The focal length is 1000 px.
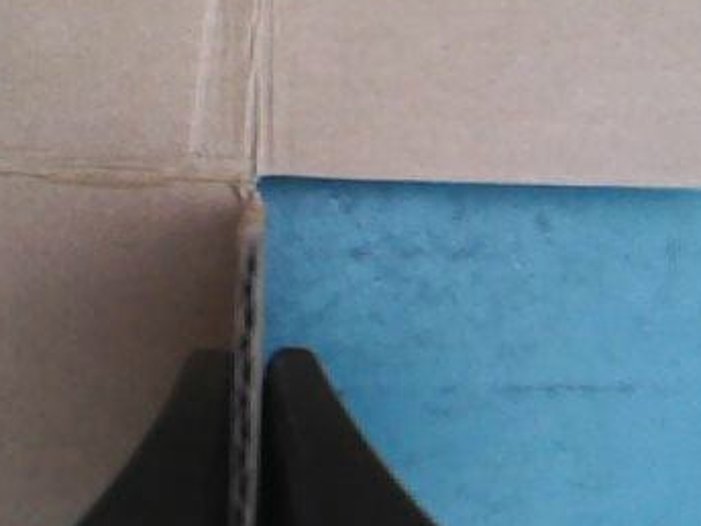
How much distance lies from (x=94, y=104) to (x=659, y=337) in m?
0.115

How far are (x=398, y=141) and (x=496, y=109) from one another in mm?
20

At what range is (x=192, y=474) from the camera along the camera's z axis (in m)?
0.091

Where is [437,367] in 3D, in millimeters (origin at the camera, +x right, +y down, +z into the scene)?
(16, 19, 193)

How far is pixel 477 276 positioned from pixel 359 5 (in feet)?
0.182

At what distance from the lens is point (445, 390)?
194 mm

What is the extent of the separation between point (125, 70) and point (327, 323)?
2.34 inches

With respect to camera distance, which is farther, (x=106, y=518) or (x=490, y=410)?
(x=490, y=410)

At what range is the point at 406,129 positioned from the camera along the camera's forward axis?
0.618 ft

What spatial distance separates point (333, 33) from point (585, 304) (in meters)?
0.070

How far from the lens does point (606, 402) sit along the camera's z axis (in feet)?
0.657

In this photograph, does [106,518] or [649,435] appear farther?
[649,435]

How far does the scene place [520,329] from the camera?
0.643 ft

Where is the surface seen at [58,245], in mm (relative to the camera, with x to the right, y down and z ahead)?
(-52, -3, 177)

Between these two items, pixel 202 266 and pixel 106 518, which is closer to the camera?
pixel 106 518

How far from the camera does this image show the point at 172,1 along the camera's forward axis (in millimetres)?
179

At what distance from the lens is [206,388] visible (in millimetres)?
107

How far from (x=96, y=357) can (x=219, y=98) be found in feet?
0.170

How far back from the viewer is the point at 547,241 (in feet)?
0.644

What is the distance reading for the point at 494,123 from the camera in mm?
192

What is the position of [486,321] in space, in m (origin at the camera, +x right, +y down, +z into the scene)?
(0.025, 0.011, 0.195)
